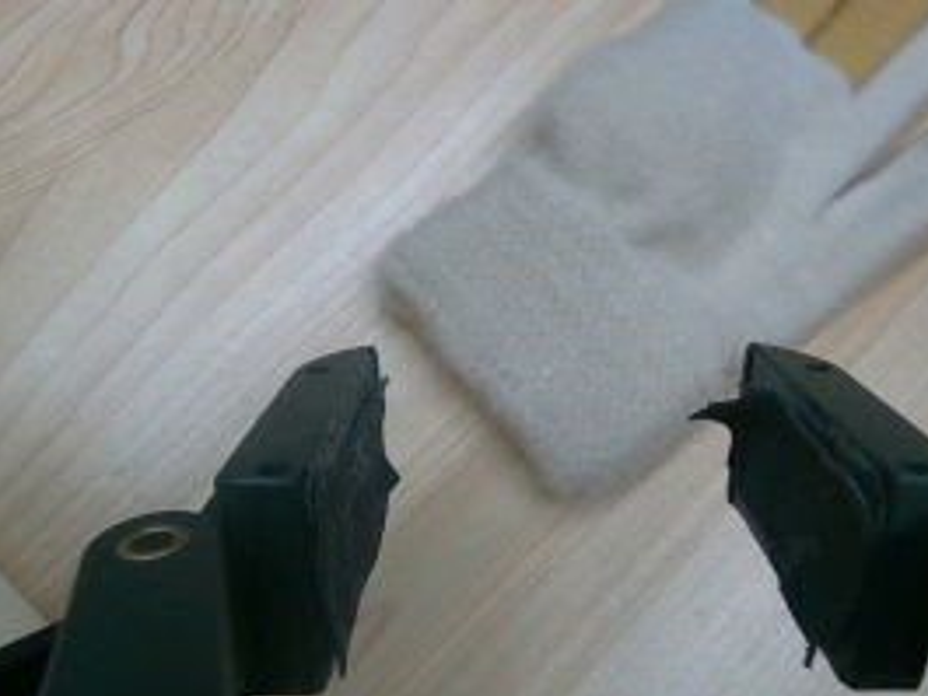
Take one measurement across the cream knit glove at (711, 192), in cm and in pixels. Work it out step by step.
Real size ≈ 8.8 cm
Endpoints: (594, 49), (818, 323)
Apparent size = √((818 - 594)² + (323 - 49)²) = 354 px
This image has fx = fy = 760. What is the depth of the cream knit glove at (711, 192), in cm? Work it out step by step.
Distance from the camera = focal length · real size / apparent size = 760 · 8.8 / 354 = 18.9 cm
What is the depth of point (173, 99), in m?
0.196
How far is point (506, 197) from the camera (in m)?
0.177
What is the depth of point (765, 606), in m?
0.176
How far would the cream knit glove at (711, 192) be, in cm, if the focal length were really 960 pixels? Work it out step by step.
Distance from the camera = focal length · real size / apparent size = 960 · 8.8 / 354 = 23.9 cm
